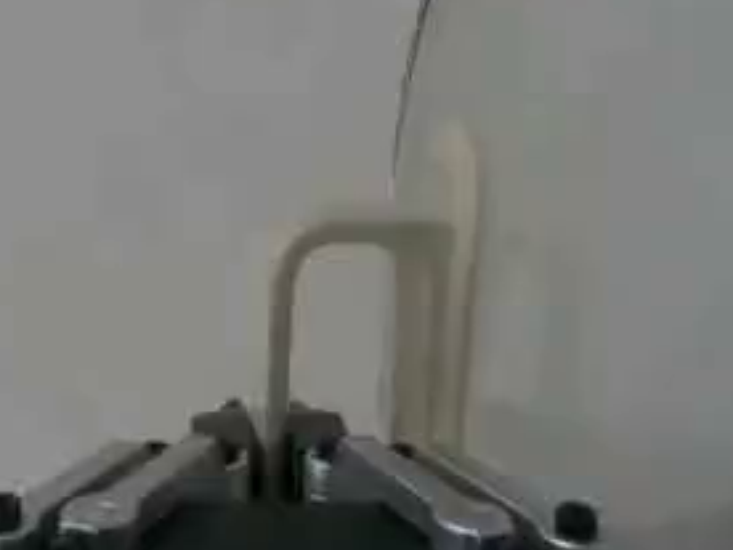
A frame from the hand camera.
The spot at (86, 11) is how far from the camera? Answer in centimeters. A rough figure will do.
About 51 centimeters.
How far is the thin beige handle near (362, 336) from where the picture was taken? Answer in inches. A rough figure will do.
Maybe 23 inches.
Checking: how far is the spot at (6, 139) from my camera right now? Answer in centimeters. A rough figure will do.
Estimated at 53 centimeters.
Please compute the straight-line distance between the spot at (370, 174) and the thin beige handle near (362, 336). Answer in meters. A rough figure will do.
My estimate is 0.10 meters.
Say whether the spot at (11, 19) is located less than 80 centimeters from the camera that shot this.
yes
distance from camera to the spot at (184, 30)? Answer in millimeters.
It's about 520 millimeters away.
